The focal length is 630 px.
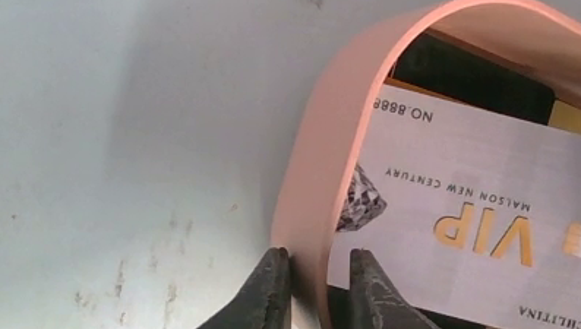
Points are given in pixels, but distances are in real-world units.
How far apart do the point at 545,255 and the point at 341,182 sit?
0.229ft

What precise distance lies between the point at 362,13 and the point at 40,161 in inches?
3.63

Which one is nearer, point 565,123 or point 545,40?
point 545,40

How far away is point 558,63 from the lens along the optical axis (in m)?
0.169

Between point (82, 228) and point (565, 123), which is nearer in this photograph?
point (82, 228)

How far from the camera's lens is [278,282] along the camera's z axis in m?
0.119

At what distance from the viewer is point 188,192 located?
163 mm

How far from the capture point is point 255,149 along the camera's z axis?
0.168 metres

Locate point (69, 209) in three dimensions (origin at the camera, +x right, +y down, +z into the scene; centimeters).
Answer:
(-5.3, 1.1, 15.3)

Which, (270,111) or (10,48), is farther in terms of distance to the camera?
(270,111)

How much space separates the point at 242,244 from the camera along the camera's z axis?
0.555ft

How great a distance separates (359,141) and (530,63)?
7.5 centimetres

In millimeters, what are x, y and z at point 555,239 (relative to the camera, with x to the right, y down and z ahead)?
(70, 20, 162)

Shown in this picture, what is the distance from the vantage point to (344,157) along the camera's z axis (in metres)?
0.129

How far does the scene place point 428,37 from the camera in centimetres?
17.3

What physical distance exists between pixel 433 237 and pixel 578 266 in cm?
4.0

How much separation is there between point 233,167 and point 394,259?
4.9 centimetres

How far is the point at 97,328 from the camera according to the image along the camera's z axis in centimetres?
15.8

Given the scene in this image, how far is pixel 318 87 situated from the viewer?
0.522 feet

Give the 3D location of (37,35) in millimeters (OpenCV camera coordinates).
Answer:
(-57, -29, 148)

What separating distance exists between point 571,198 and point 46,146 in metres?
0.132
